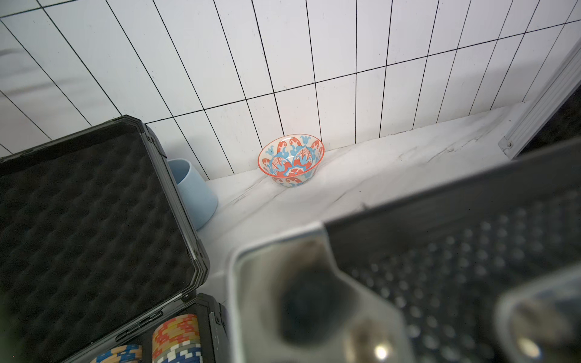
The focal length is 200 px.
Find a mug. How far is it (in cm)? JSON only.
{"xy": [195, 191], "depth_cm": 33.6}
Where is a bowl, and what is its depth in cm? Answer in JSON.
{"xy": [290, 162], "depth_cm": 39.0}
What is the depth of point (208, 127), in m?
0.393
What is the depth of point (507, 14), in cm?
35.7
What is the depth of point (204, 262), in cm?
23.2
